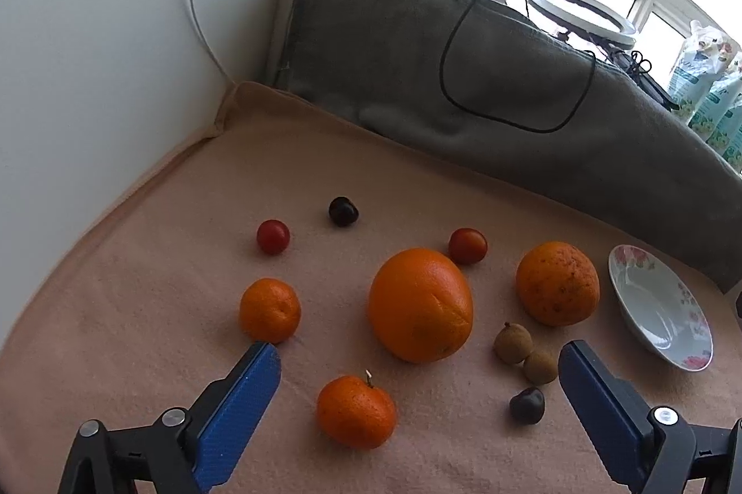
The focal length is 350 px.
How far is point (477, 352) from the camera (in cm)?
23.6
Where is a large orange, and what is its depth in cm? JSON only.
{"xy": [418, 306], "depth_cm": 18.7}
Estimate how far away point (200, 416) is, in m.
0.065
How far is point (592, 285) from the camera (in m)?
0.254
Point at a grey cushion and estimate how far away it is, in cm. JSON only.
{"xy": [368, 34], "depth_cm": 32.6}
